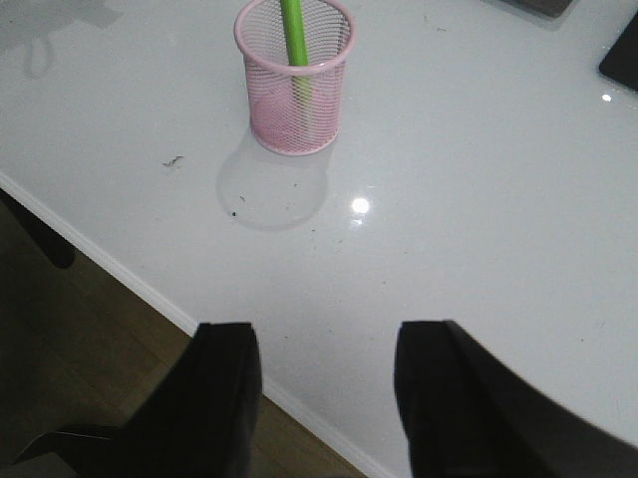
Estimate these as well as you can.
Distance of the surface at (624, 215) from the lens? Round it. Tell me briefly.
Maybe 41 cm.
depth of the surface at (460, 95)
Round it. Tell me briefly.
About 47 cm.
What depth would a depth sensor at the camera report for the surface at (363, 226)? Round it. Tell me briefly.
The depth is 40 cm.
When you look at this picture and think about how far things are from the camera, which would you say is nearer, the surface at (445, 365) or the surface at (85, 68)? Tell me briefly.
The surface at (445, 365).
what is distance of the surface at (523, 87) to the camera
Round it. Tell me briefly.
The surface at (523, 87) sits about 48 cm away.
